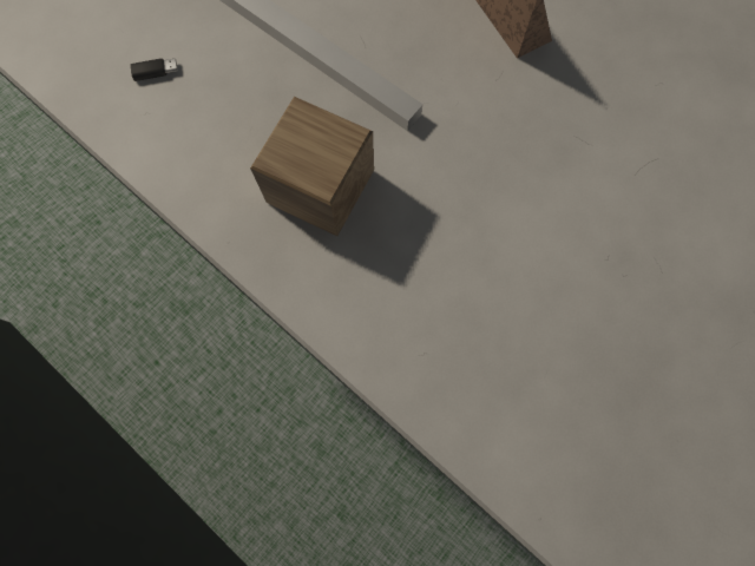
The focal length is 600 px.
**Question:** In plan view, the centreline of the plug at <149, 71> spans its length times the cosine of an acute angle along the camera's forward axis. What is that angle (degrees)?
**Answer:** 80°

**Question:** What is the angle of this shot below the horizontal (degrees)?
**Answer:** 74°

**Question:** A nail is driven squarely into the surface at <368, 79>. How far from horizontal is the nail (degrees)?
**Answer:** 90°

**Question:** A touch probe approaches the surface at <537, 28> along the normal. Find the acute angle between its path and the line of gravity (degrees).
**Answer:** 90°

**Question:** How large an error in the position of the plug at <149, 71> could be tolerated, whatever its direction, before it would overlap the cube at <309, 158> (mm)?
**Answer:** 86 millimetres

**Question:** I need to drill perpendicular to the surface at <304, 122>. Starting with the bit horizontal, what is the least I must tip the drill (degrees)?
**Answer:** 90°

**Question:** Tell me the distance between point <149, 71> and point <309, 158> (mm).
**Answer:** 129 millimetres

